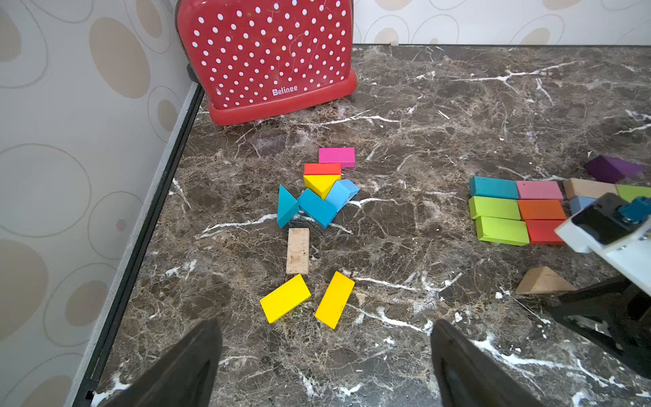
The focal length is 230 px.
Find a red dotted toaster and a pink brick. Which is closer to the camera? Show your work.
Red dotted toaster: at (268, 51), depth ≈ 33.1 cm
Pink brick: at (342, 156), depth ≈ 37.8 cm
Comparison: 33.1 < 37.8
Answer: red dotted toaster
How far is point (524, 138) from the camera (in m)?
0.395
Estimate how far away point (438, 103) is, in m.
0.434
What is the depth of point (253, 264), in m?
0.327
